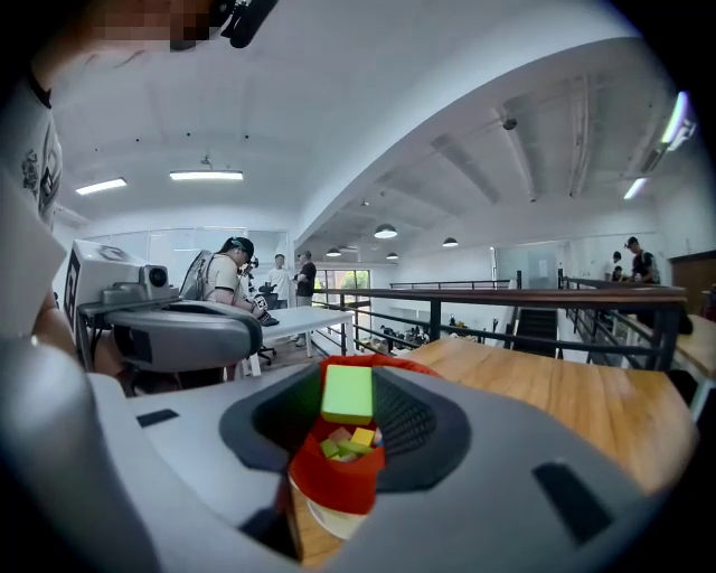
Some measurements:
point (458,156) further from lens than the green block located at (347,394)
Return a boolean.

True

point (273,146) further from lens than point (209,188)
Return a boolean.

False

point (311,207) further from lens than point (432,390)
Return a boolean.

True

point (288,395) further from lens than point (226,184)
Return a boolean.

False

